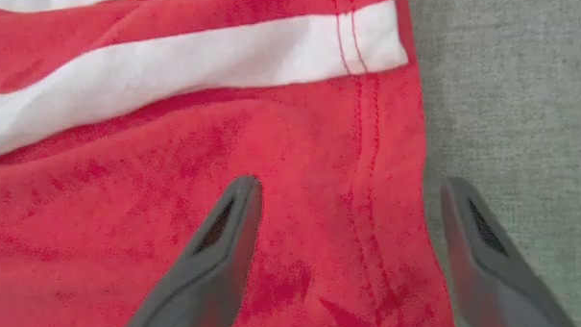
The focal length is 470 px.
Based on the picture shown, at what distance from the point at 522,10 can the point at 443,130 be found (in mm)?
41

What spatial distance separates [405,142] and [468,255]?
0.161ft

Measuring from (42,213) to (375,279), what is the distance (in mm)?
113

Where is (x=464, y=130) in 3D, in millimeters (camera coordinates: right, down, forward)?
(48, -9, 128)

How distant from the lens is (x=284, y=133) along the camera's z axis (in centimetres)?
13.7

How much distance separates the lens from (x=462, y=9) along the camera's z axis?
0.435ft

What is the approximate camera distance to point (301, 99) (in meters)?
0.140

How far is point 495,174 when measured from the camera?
0.123 m

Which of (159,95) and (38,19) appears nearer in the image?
(159,95)

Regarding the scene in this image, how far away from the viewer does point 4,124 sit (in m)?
0.167

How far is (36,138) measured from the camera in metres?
0.168

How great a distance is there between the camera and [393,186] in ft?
0.406

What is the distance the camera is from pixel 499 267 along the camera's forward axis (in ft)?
0.251

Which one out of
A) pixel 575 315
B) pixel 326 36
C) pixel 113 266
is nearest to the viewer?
pixel 575 315

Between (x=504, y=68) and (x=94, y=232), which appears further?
(x=94, y=232)

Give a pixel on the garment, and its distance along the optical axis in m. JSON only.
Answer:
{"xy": [316, 104], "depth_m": 0.138}

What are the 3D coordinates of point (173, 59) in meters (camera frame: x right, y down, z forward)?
(-0.035, -0.031, 0.145)
